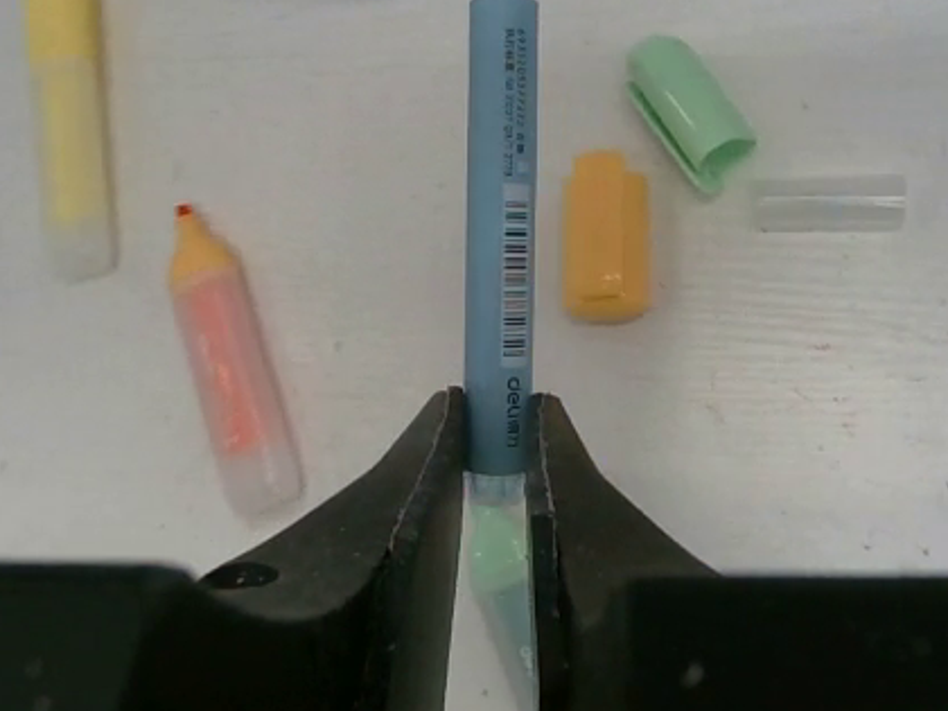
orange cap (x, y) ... column 606, row 235
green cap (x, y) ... column 689, row 111
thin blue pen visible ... Yes
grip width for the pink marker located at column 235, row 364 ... 2.4 centimetres
